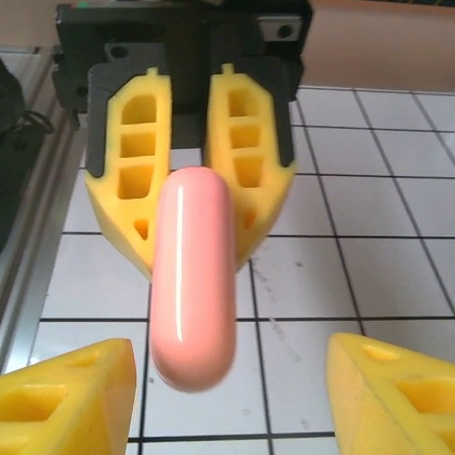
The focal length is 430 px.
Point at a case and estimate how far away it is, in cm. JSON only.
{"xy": [190, 283], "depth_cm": 9.8}
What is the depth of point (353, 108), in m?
0.650
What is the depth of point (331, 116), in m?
0.632
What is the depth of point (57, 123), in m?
0.568
